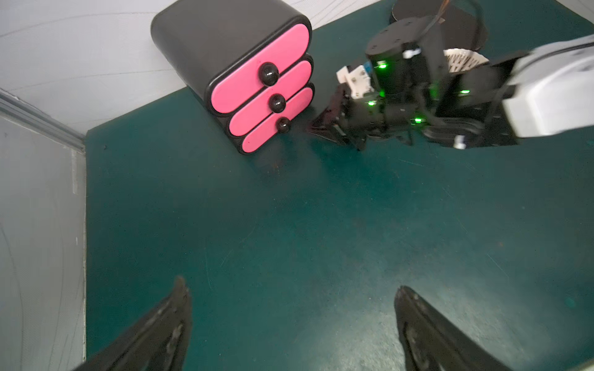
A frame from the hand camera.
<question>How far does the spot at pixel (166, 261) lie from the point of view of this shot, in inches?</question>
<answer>approx. 15.0 in</answer>
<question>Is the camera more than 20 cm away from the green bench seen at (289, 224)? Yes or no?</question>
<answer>yes</answer>
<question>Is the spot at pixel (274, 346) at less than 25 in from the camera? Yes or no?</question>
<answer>yes</answer>
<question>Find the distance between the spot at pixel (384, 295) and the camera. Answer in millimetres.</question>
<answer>approx. 315 mm</answer>
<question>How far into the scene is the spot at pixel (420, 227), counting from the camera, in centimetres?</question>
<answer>approx. 33.9 cm</answer>
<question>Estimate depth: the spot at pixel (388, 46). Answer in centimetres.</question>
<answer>approx. 20.8 cm</answer>
